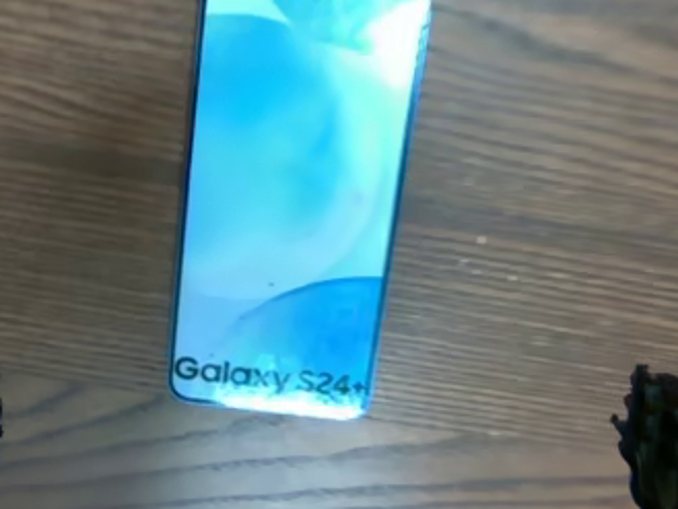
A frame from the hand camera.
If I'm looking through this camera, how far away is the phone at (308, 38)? approximately 8.8 inches
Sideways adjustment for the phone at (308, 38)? 0.1 inches left
